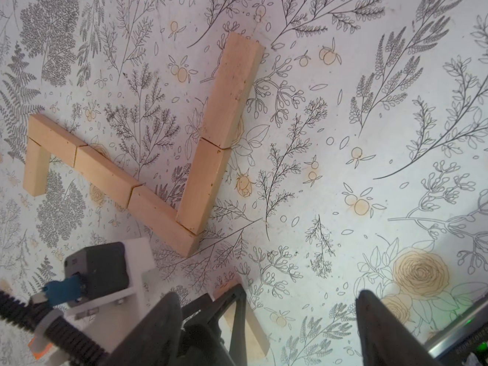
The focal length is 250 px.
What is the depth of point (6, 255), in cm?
42.7
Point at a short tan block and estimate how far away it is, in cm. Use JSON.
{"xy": [95, 167], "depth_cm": 29.1}
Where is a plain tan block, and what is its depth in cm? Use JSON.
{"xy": [243, 53], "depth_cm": 20.7}
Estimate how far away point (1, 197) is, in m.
0.40
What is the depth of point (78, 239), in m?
0.35
